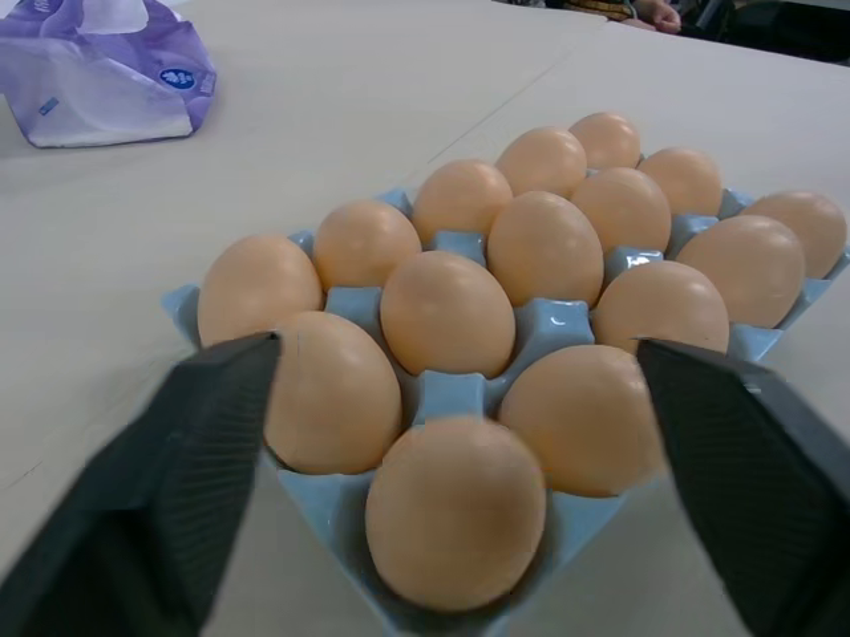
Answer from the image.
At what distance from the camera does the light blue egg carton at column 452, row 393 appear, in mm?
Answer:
Somewhere near 137 millimeters.
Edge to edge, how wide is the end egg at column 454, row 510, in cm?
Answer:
roughly 3.9 centimeters
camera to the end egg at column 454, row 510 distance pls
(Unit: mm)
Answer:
105 millimeters or so.
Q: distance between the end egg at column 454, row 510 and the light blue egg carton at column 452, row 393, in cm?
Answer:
roughly 3.8 centimeters
